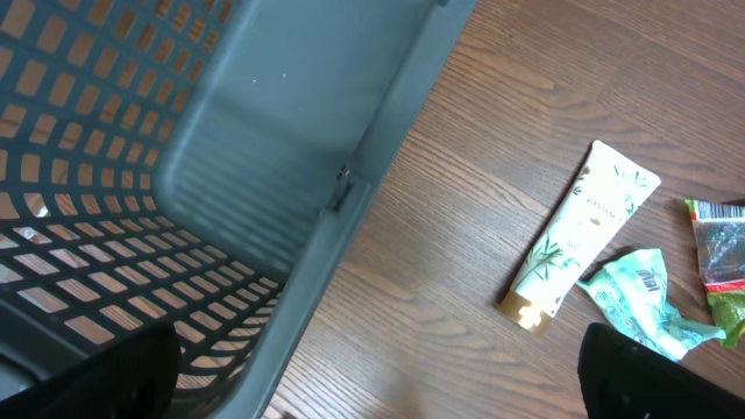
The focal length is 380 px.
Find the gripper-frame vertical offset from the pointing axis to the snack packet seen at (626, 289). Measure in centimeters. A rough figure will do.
Move the gripper 16 centimeters down.
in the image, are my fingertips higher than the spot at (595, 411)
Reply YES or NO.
YES.
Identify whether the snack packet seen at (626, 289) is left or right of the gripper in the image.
That's right.
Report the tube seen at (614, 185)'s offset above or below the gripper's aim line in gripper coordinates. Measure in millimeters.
The gripper should go 76 millimeters down.
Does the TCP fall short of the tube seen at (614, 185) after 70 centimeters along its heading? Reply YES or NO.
NO
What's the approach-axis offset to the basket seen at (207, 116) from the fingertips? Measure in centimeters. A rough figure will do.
40 centimeters forward.
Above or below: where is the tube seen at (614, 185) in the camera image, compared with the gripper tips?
In the camera image, the tube seen at (614, 185) is above the gripper tips.
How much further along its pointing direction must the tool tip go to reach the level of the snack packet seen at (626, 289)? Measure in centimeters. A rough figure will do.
The snack packet seen at (626, 289): 23 centimeters.
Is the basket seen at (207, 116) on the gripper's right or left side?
The basket seen at (207, 116)? left.
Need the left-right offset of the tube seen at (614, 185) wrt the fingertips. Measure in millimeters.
Roughly 249 millimeters right.
